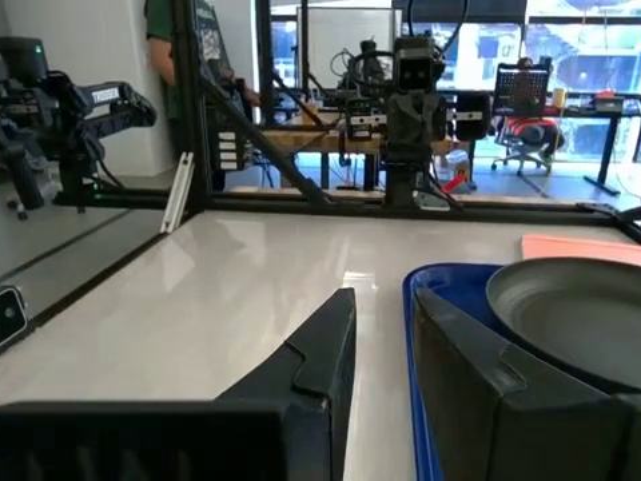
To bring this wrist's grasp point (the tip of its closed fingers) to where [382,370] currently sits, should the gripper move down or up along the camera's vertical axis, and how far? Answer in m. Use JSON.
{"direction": "down", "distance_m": 0.091}

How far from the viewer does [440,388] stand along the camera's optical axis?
0.266 ft

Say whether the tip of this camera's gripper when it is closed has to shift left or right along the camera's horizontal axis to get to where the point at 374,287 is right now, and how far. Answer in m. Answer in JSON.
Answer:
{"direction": "right", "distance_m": 0.046}

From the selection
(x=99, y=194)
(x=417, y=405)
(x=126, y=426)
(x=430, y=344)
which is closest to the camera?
(x=126, y=426)

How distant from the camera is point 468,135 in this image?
56.7 centimetres

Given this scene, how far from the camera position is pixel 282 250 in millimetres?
639

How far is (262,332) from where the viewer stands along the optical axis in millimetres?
431

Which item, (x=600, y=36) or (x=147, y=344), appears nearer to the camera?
(x=147, y=344)

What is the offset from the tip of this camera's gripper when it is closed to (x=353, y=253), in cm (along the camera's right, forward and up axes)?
(2.9, 51.0, 0.0)

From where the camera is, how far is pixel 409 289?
47.2 centimetres

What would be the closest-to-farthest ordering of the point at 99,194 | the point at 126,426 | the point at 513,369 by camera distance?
1. the point at 126,426
2. the point at 513,369
3. the point at 99,194

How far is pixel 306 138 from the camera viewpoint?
177.6cm

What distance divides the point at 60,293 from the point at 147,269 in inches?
3.90

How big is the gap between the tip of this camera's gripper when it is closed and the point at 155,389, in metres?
0.306

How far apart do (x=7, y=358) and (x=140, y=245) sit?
0.287m

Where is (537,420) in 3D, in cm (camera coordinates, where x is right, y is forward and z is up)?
(2.5, 4.8, -2.0)

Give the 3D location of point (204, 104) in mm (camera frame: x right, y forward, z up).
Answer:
(-197, 764, 233)

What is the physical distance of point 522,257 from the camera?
22.52 inches

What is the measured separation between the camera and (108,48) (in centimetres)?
359.6

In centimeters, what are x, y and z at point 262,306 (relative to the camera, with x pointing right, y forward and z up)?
(-6.2, 47.8, -7.2)

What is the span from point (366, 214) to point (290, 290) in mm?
303

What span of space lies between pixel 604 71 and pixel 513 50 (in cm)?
89.6

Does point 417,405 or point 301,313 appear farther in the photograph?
point 301,313

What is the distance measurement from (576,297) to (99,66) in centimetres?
408.8

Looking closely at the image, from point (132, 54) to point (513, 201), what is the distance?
3.621 m

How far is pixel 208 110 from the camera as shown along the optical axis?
779 mm

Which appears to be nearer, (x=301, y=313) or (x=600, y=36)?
(x=301, y=313)
